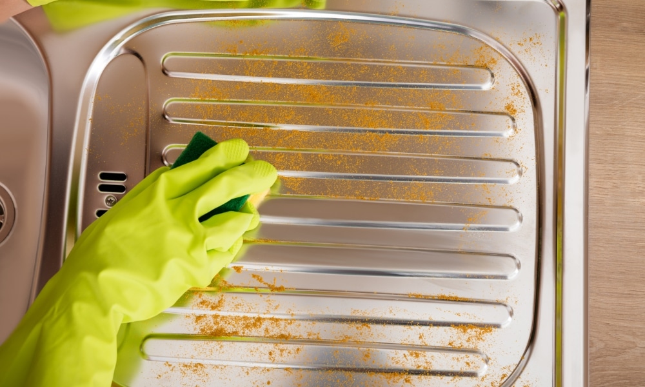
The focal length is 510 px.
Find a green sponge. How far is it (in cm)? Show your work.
Pixel: (194, 155)
Opposite edges: (190, 139), (228, 211)
Size in pixels = √((228 - 190)² + (211 - 139)²) = 81 px
Physical size ≈ 7.5 cm
Distance from the camera = focal length × physical size / size in pixels = 510 × 7.5 / 81 = 47.2 cm
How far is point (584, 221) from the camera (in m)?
0.50
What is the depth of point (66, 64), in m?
0.51
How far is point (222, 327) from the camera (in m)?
0.49
